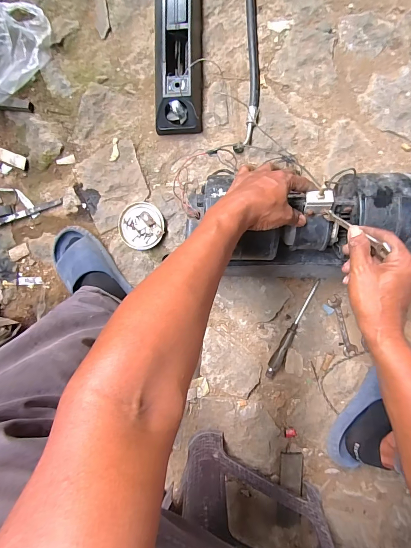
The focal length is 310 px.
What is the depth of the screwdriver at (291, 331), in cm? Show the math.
Opposite edges: (320, 281), (265, 374)
Physical span across the view ≈ 24.2 cm
Apparent span = √((320 - 265)² + (374 - 281)²) = 108 px
Depth = focal length × physical span / apparent span = 310 × 24.2 / 108 = 69.5 cm
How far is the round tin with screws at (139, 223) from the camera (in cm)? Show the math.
Opposite edges: (141, 201), (141, 251)
Physical span across the view ≈ 11.3 cm
Apparent span = 251 - 201 = 50 px
Depth = focal length × physical span / apparent span = 310 × 11.3 / 50 = 70.1 cm
